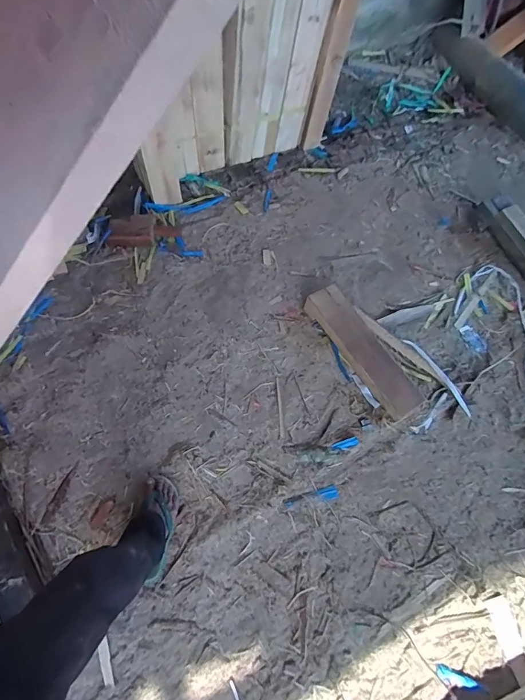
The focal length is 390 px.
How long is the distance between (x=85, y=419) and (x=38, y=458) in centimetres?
16.6

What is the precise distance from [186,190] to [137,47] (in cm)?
173.6

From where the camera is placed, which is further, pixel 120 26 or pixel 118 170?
pixel 118 170

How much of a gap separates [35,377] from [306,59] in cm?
158.8

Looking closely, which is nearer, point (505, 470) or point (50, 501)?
point (50, 501)

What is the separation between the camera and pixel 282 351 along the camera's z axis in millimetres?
1466

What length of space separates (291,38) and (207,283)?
3.187 ft

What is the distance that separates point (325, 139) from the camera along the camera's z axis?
197.0 centimetres

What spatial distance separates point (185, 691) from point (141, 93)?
4.214 ft

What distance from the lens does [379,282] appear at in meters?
1.625

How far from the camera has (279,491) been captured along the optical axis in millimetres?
1220

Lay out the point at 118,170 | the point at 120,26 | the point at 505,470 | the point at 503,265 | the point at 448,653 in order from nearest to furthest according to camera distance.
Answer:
1. the point at 120,26
2. the point at 118,170
3. the point at 448,653
4. the point at 505,470
5. the point at 503,265

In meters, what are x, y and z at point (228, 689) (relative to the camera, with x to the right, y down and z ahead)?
(-0.087, 0.879, 0.994)

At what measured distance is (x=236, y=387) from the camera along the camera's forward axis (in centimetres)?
138.5

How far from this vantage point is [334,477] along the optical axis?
4.109 ft

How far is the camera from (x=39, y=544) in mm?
1079

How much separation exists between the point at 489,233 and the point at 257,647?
178.0 centimetres

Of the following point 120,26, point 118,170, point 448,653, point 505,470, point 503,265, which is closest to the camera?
point 120,26

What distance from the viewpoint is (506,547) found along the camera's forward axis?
118.5 centimetres

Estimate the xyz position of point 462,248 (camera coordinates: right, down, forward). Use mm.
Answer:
(883, -449, 1704)

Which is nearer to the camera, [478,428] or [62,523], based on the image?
[62,523]

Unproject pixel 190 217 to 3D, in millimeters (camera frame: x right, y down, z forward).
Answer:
(-314, -580, 1710)

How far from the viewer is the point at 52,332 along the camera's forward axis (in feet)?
4.515
